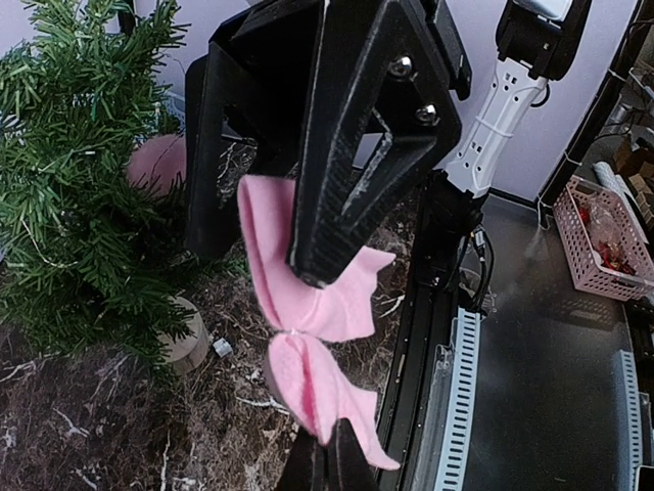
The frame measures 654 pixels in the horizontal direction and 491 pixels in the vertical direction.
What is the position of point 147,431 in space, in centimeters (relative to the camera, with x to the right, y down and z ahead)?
(-21.2, 22.8, 35.8)

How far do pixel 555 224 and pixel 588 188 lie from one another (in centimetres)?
14.6

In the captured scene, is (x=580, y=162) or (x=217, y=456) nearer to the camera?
(x=217, y=456)

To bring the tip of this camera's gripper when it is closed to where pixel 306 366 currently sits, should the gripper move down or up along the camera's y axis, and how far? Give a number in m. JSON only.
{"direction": "up", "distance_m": 0.022}

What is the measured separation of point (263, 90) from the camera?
129 millimetres

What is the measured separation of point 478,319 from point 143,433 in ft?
1.648

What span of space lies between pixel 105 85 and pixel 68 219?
81 millimetres

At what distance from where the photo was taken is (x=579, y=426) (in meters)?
0.387

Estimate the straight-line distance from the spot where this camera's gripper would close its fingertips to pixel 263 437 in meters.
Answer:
0.339

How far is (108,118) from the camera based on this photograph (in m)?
0.177

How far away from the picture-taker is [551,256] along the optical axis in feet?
1.977

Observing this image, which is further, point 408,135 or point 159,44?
point 159,44

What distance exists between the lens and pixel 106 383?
0.387 meters

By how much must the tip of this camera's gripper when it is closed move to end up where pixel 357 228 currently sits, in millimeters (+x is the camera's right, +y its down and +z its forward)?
(8, -59, 5)

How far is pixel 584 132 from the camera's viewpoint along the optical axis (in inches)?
20.51

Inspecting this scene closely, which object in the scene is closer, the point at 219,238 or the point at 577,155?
the point at 219,238

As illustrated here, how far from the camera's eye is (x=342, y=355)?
0.453 meters

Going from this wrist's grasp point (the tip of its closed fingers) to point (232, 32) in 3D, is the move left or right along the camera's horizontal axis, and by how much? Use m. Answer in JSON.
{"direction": "left", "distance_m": 0.037}

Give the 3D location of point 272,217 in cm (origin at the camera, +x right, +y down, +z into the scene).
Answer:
(-1.3, -0.8, 9.6)

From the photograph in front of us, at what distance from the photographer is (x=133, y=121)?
199 mm

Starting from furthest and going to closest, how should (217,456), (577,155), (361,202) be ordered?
(577,155) > (217,456) > (361,202)

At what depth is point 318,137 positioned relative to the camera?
8.4cm

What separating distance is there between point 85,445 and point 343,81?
1.606 feet

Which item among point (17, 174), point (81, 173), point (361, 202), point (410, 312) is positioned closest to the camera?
point (361, 202)

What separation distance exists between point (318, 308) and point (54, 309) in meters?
0.203

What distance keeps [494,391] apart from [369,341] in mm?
199

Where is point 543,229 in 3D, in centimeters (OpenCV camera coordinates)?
(48.4, -3.7, 65.0)
